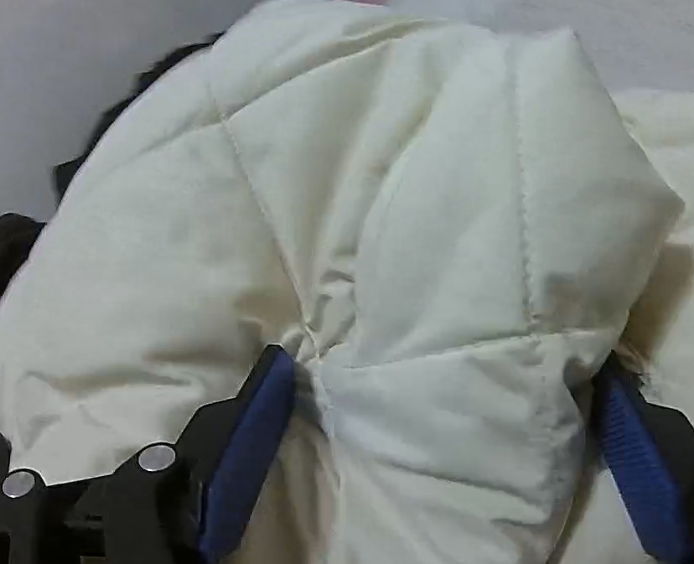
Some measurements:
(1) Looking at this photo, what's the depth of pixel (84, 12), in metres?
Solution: 1.245 m.
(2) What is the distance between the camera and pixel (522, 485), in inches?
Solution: 3.3 in.
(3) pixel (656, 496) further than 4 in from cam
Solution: No.
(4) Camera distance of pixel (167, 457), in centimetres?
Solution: 7.7 cm.
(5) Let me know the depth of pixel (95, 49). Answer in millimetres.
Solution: 1276 mm.
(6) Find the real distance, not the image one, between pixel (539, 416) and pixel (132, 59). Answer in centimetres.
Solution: 158.8 cm.
